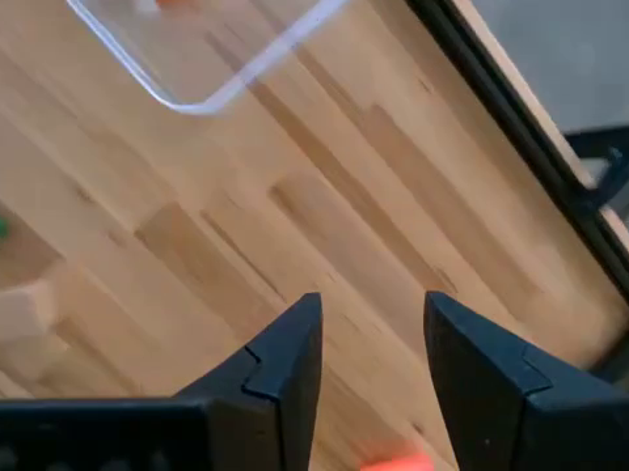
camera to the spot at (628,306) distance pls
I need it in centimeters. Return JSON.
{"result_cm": 39.8}
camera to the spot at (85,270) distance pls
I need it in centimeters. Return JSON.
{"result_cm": 31.3}
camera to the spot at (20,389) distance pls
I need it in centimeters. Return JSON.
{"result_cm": 31.2}
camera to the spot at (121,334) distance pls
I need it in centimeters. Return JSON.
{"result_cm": 32.1}
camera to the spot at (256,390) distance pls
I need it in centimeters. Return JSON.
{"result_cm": 6.1}
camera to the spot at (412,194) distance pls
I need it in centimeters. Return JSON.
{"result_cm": 35.0}
